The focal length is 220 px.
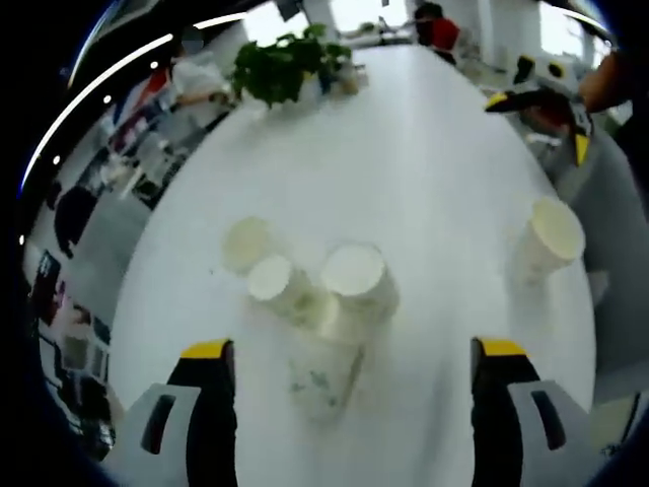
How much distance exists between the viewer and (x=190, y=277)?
0.341 m

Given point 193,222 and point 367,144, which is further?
point 193,222

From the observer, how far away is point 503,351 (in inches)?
3.13

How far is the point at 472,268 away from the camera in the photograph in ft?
0.743

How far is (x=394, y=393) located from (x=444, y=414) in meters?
0.061

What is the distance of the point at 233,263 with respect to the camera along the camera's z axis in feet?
0.722

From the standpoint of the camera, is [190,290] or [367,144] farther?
[367,144]

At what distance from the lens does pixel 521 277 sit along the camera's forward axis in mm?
200

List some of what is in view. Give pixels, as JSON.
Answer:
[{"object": "potted green plant", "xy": [279, 67]}, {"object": "single upright cup", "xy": [548, 239]}]

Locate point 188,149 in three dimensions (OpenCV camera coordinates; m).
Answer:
(-1.355, -0.854, 1.329)

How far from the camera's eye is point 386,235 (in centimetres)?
27.9

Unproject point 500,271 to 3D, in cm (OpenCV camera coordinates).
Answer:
(18.7, 2.6, 21.3)

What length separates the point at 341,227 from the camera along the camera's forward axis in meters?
0.303

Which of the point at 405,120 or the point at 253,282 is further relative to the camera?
the point at 405,120

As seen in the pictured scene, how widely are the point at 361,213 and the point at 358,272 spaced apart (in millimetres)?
152

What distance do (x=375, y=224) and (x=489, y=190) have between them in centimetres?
19.1

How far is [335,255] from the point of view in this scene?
18.8 cm

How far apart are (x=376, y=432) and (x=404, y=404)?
44 mm
